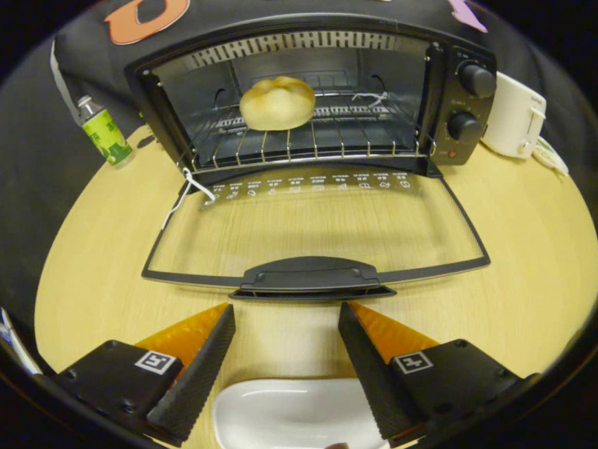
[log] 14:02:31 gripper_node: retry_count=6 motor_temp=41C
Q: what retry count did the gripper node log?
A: the gripper node logged a retry count of 6.
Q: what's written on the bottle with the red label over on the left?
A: can't make it out, and the label is green, not red
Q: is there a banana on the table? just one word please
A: no
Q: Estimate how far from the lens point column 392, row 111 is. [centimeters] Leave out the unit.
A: 22.5
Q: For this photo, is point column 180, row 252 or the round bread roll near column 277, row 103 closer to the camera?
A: round bread roll near column 277, row 103
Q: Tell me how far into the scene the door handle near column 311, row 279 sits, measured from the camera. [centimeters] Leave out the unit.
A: 11.9
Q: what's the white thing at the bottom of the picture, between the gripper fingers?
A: it's a white plate or shallow dish.
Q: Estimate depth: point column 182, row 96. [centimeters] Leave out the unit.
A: 16.9
